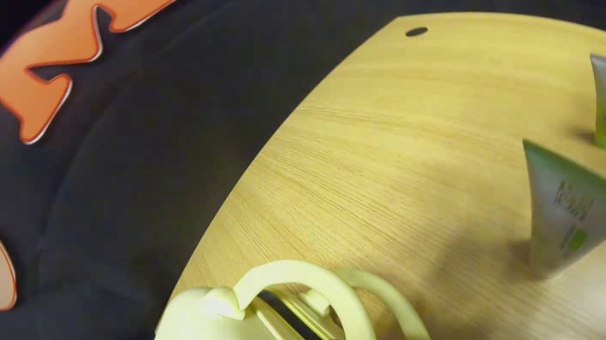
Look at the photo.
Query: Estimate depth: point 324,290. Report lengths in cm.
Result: About 12.4cm.
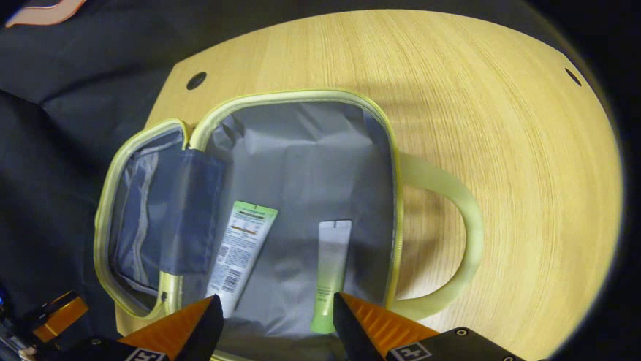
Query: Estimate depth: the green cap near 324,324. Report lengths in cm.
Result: About 18.3cm.
